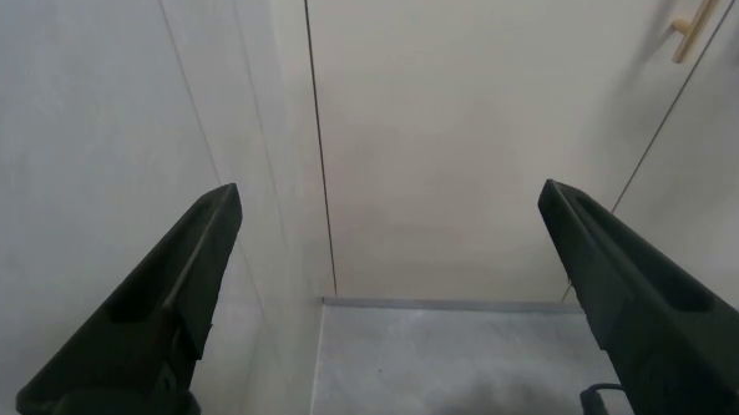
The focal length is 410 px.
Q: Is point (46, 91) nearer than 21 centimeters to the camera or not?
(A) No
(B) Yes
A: B
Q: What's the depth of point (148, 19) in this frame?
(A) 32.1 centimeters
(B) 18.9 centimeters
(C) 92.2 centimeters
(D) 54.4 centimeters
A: B
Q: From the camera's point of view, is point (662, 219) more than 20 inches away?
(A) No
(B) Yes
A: B
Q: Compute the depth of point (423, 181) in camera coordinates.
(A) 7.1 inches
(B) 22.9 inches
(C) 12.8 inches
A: B
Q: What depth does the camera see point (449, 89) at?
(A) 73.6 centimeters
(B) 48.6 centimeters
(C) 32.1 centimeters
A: B
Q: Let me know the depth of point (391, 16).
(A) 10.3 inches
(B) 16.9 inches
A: B
